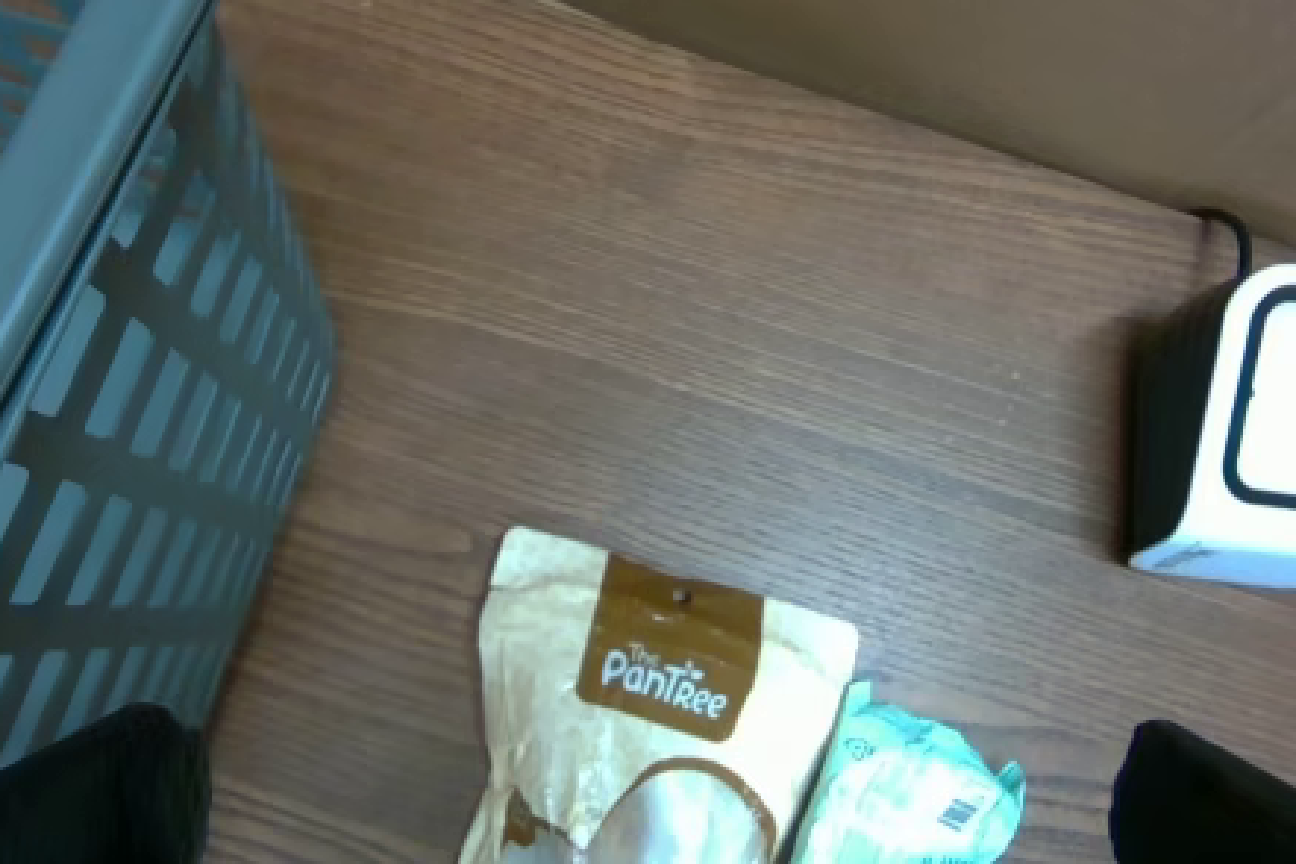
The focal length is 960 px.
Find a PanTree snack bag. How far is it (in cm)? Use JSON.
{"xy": [665, 677], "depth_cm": 36.8}
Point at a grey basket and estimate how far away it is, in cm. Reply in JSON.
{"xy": [24, 339], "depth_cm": 14.9}
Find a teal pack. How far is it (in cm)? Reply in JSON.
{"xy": [915, 815], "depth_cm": 37.3}
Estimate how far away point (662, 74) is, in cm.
46.0
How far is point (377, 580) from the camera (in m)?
0.401
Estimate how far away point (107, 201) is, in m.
0.157
